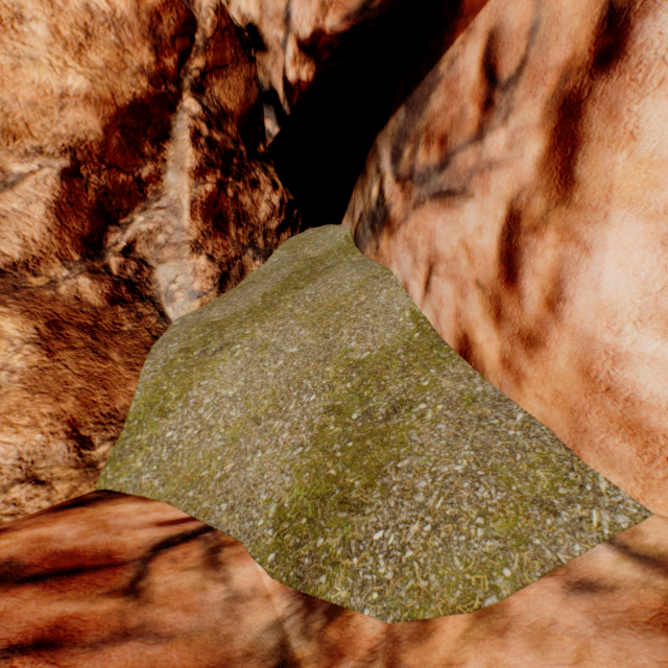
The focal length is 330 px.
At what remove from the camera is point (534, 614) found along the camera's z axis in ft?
6.69

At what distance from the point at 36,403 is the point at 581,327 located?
5.84 metres

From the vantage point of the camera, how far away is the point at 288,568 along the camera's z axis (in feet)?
9.55

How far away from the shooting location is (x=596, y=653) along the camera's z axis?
1.74 m

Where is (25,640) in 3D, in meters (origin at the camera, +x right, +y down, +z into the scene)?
(-2.02, 2.01, 2.19)

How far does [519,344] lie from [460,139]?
2512mm

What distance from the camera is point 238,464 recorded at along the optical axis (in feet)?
13.5

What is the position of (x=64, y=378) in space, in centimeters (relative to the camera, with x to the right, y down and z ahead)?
(-364, 60, 451)

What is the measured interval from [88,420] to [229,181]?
5.18m

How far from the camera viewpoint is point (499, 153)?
336 centimetres

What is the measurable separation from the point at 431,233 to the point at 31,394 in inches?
217

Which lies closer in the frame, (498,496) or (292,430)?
(498,496)

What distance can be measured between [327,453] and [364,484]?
658 millimetres

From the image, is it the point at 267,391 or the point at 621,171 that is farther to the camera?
the point at 267,391

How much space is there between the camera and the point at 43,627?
7.51 feet

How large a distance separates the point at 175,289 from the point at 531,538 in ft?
22.6

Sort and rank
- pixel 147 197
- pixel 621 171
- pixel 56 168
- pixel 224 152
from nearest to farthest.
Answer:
pixel 621 171, pixel 56 168, pixel 147 197, pixel 224 152

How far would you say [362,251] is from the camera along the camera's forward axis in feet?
24.6

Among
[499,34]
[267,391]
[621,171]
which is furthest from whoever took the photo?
[267,391]

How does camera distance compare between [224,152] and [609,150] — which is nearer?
[609,150]

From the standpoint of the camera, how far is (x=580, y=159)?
2586mm

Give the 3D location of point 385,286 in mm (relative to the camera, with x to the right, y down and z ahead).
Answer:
(884, -813, 5715)

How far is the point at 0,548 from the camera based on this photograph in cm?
302
